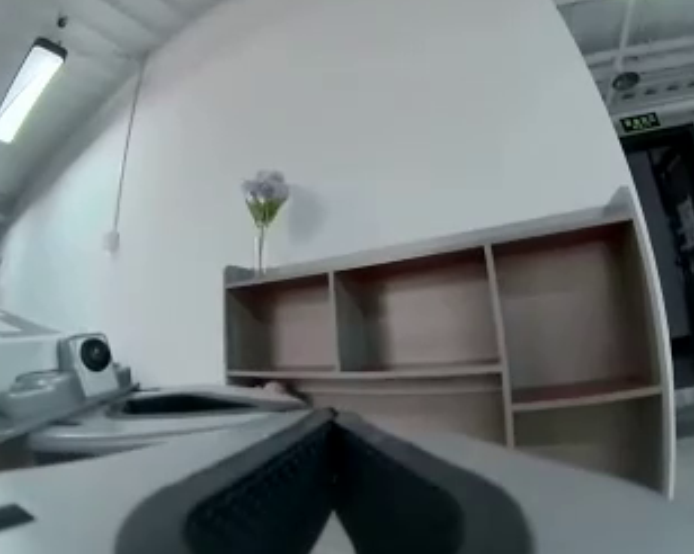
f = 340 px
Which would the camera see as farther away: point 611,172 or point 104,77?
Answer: point 104,77
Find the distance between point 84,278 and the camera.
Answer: 1610 millimetres
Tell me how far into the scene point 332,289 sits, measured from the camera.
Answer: 681 millimetres
